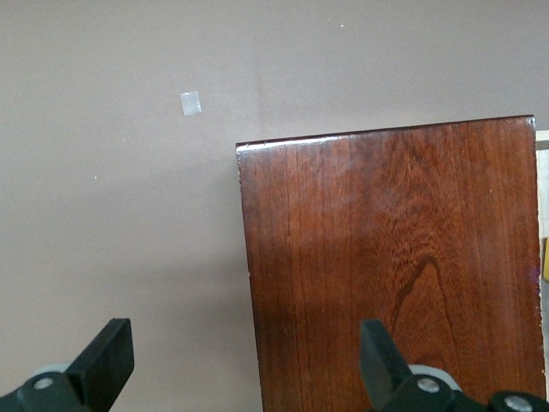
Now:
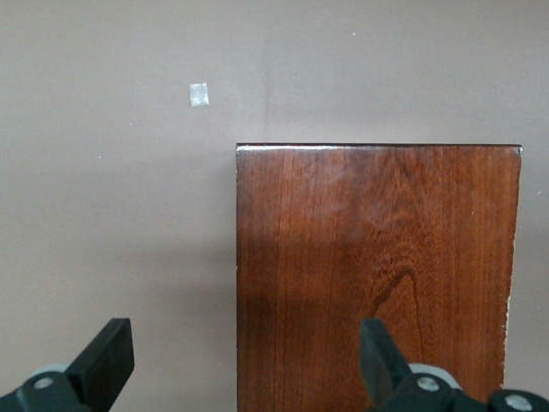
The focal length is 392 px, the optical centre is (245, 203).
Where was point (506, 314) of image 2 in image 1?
[538, 295]
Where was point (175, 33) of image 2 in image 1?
[161, 44]
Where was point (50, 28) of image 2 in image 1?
[34, 52]
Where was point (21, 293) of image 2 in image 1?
[28, 326]
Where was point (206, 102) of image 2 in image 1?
[198, 110]
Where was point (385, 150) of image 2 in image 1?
[391, 135]
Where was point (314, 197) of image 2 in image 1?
[323, 192]
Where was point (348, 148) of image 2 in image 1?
[352, 137]
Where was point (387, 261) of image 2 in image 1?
[406, 251]
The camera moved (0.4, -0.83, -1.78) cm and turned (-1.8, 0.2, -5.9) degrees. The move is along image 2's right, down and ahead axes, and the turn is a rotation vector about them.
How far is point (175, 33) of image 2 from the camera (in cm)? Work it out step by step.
Same point in image 1: (161, 44)
Lens distortion: small
Corrected for the turn = (161, 44) rotated by (1.8, -0.2, 5.9) degrees = (176, 21)
Parallax in y = 21 − 33 = -12 px
Pixels from centre = 21 − 203 = -182 px
Depth = (focal length × move down − pixels from centre × move ahead) ÷ parallax = (392 × (-0.83) − (-182) × (-1.78)) ÷ (-12) = (-325.36 − 323.96) ÷ (-12) = -649.32 ÷ (-12) = 54.1 cm
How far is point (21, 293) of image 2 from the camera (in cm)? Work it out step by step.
Same point in image 1: (28, 326)
Lens distortion: small
Corrected for the turn = (28, 326) rotated by (1.8, -0.2, 5.9) degrees = (17, 290)
Parallax in x = 17 − 21 = -4 px, too small to triangulate
Estimated depth ≈ 56.9 cm
